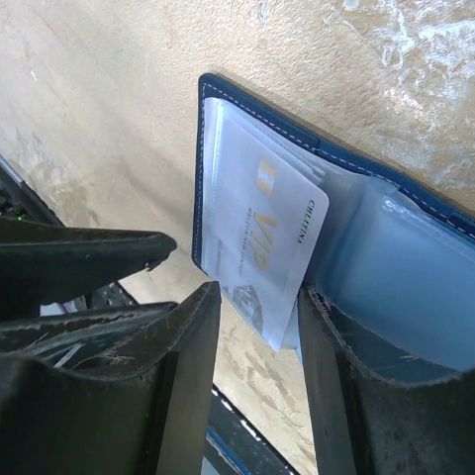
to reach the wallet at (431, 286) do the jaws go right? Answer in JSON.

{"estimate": true}

